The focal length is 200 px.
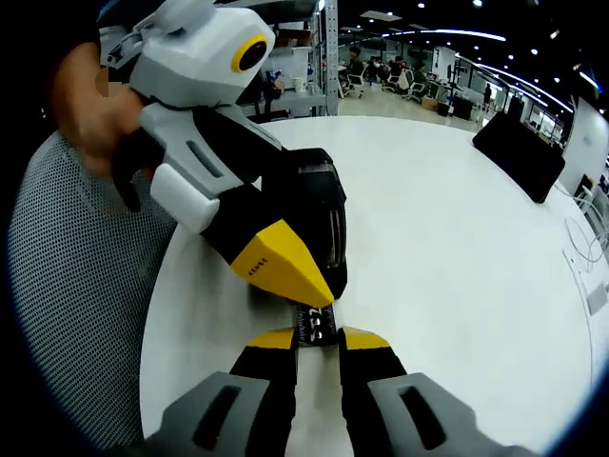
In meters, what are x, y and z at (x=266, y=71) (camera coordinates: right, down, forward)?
(-0.219, -0.783, 0.730)

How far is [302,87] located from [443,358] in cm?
114.3

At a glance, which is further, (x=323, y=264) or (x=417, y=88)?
(x=417, y=88)

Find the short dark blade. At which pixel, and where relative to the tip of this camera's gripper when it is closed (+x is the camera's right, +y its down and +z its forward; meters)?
[316, 323], offset (-0.001, -0.007, -0.010)

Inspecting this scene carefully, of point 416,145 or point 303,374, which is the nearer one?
point 303,374

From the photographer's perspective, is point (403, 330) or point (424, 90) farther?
point (424, 90)

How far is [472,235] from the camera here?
0.551 ft

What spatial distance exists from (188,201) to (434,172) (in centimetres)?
29.7

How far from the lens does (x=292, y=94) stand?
2.711ft

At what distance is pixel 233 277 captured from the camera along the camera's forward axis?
15.5cm

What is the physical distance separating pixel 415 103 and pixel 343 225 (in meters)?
4.90

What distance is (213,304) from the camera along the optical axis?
0.14 m

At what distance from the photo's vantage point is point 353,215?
19.4 cm

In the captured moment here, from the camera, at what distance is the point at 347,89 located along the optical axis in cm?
338.6

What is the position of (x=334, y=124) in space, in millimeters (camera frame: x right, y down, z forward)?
(46, -225, 371)

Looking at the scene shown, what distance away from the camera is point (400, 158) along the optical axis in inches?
10.62

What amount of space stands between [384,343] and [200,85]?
0.520ft

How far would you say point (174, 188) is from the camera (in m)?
0.06
